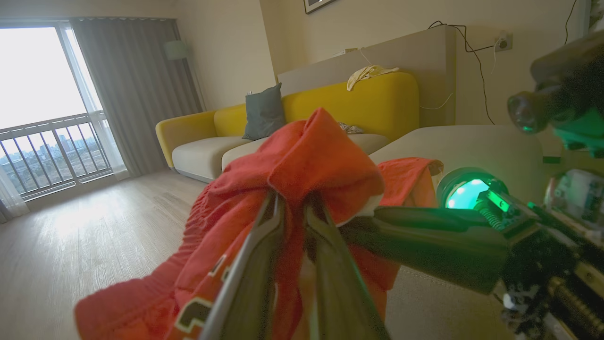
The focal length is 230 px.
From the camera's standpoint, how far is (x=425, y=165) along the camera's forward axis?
0.464 meters

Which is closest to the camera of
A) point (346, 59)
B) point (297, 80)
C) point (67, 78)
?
point (346, 59)

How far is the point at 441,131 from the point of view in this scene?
3.554ft

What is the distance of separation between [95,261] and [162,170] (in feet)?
6.866

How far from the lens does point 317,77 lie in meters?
1.906

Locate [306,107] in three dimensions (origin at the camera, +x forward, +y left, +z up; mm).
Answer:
(1724, -45, 415)

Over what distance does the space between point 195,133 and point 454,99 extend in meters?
2.516

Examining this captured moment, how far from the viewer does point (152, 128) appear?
311.1cm

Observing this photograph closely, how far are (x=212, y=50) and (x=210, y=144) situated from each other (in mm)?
1529

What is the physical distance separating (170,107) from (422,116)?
3.218 m

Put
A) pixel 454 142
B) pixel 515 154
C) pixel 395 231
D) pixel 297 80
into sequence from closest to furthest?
pixel 395 231 < pixel 515 154 < pixel 454 142 < pixel 297 80

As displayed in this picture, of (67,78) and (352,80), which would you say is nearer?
(352,80)

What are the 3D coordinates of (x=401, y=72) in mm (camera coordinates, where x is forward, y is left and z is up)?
(1348, -594, 533)

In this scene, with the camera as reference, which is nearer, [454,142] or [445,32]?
[454,142]

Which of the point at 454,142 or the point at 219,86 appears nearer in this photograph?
the point at 454,142

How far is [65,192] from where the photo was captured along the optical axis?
2.561 metres

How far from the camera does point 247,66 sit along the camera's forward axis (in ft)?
8.381

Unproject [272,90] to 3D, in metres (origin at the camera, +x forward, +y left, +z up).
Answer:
(1.886, 0.230, 0.593)

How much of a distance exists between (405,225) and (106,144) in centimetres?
372.0

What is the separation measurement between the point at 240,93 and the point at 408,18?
1934mm

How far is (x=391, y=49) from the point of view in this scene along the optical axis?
145.8 centimetres

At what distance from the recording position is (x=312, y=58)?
2.259m

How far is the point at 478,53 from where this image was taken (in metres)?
1.370
